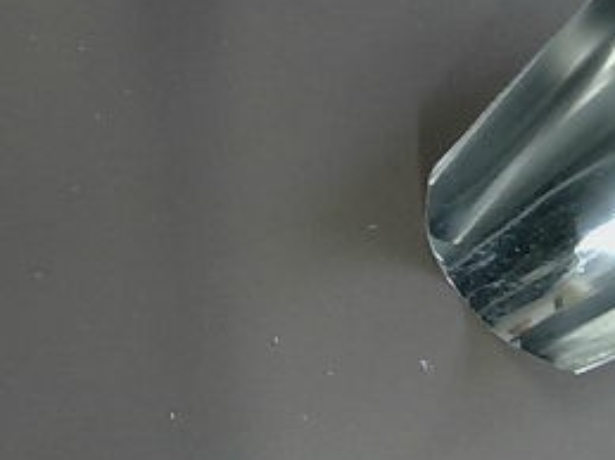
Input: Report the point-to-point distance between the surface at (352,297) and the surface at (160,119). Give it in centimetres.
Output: 7.7
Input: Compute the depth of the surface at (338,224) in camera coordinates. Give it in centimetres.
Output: 32.3
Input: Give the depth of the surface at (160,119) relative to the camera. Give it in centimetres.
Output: 32.4
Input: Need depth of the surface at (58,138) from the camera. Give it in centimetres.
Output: 32.6
